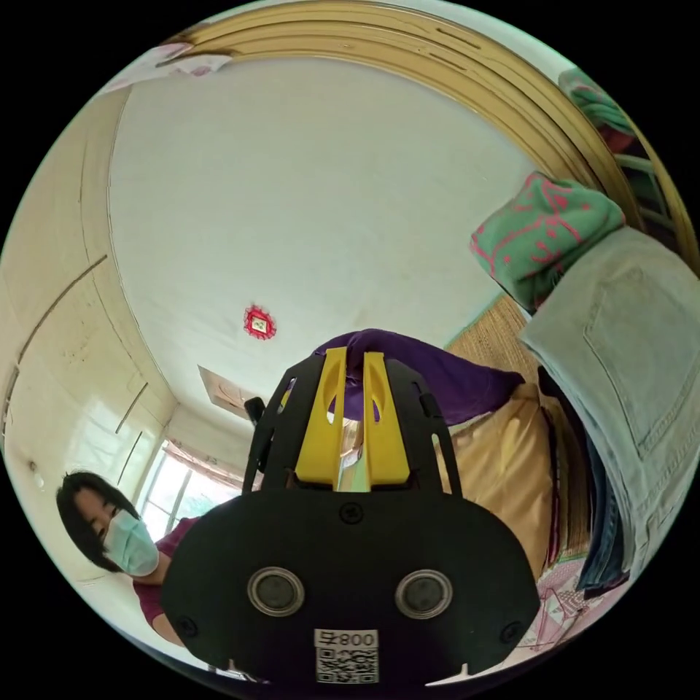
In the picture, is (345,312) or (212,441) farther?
(212,441)

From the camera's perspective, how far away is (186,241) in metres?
0.85

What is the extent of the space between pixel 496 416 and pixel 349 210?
868 mm

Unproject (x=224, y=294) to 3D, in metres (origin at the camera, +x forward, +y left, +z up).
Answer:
(1.096, 0.804, 0.381)

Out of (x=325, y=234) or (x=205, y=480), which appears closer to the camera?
(x=325, y=234)

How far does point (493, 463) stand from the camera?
311 millimetres

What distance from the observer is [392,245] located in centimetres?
80.6

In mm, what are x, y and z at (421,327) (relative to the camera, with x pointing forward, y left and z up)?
(1080, -362, 157)

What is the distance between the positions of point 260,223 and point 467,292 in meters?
1.04

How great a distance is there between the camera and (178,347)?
63.56 inches

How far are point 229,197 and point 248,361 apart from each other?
1.18 meters

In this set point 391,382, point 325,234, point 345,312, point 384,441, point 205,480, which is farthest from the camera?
point 205,480

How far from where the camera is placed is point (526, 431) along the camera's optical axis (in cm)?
28.2

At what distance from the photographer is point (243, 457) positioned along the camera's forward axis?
10.039 feet

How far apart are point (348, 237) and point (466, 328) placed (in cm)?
72.7

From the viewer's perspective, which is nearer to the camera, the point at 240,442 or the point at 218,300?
the point at 218,300

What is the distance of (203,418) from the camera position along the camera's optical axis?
3115 millimetres

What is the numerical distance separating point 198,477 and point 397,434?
4.41 meters

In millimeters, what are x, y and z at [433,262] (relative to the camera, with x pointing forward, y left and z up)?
(828, -353, 415)

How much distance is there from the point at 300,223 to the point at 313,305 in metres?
0.43

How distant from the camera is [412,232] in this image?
750 mm

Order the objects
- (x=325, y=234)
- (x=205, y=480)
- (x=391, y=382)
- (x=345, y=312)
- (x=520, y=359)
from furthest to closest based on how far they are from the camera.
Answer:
(x=205, y=480) → (x=345, y=312) → (x=325, y=234) → (x=520, y=359) → (x=391, y=382)

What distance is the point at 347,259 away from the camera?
0.88 metres
